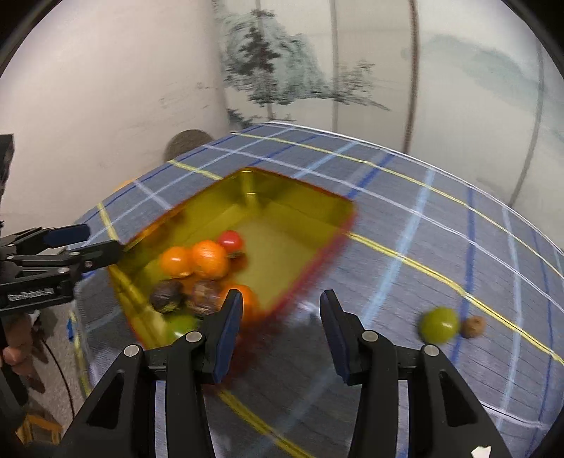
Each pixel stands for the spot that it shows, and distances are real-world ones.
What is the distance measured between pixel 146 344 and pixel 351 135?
1136 mm

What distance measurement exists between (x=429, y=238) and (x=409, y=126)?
64.6 cm

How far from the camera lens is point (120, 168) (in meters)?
1.219

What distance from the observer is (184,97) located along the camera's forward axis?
1.312m

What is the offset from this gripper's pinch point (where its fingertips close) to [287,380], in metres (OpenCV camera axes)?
(0.005, 0.076, 0.017)

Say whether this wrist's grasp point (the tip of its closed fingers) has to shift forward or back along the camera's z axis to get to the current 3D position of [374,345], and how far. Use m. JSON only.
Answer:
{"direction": "back", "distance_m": 0.061}

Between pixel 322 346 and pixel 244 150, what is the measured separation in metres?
0.454

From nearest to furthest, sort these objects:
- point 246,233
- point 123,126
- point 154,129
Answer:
1. point 246,233
2. point 123,126
3. point 154,129

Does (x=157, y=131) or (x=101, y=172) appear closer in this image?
(x=101, y=172)

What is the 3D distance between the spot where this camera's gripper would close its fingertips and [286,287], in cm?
8.3

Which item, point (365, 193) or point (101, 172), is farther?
point (101, 172)

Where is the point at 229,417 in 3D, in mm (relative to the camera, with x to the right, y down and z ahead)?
(-39, 139, 123)

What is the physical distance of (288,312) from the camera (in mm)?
191

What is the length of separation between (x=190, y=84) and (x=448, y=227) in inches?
72.68

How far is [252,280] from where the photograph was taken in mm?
221

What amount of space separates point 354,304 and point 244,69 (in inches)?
63.81

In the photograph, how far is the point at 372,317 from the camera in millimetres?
179

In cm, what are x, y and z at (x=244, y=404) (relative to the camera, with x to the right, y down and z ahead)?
(-2.8, 13.0, 13.2)

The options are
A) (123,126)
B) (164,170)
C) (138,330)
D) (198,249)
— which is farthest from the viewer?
(123,126)

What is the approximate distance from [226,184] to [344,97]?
96.5 cm

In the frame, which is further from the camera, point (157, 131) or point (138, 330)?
point (157, 131)

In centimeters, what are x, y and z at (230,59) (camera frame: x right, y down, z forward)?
(-36.9, -133.4, 117.1)

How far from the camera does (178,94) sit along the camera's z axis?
1.265m

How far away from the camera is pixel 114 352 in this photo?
153 millimetres

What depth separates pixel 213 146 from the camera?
0.537 meters

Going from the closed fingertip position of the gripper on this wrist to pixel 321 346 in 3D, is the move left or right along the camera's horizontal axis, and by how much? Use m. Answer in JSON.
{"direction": "right", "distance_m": 0.034}

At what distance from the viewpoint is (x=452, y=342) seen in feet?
0.465
